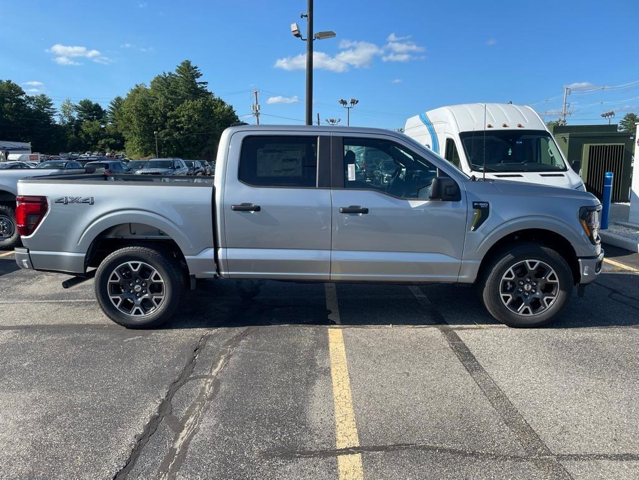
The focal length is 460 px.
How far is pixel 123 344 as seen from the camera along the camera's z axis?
4.40 metres

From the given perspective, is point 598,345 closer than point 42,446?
No

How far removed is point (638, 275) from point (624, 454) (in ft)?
16.3

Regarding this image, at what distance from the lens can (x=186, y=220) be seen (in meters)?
4.49

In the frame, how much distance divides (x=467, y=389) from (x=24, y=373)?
3572mm

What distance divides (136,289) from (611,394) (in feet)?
13.9

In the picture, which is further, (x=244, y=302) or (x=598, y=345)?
(x=244, y=302)

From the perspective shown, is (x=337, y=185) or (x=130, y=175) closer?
(x=337, y=185)

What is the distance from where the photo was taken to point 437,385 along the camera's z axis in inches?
141

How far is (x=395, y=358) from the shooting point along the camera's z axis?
405 cm

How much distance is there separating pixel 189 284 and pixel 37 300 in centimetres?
240

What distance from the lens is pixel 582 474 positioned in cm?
259

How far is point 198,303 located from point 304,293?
4.33ft

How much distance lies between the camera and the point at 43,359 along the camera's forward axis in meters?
4.09

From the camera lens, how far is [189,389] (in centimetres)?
356

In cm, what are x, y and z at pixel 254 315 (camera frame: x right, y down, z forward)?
(-72, 83, 515)

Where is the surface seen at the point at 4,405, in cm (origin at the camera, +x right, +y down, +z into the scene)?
(-227, 119, 335)

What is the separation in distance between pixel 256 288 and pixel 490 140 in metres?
5.27

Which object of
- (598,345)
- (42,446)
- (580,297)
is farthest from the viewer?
(580,297)

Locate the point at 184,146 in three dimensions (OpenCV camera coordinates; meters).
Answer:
(-21.63, -14.94, 74.31)

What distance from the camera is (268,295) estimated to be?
19.4 feet

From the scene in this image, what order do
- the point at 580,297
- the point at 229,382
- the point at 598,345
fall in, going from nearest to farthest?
1. the point at 229,382
2. the point at 598,345
3. the point at 580,297

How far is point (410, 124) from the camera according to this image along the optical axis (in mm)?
12234
